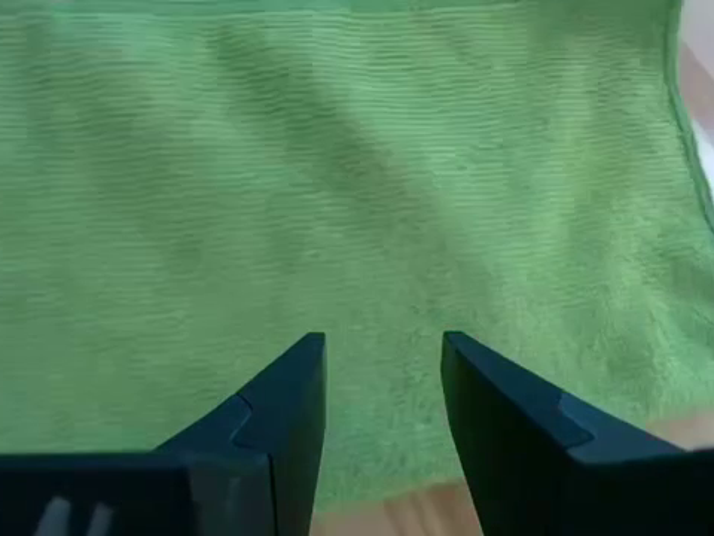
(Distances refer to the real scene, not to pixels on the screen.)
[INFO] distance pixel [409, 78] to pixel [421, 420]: 10.8 cm
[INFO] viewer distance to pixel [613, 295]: 15.4 cm
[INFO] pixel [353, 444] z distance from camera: 12.9 cm
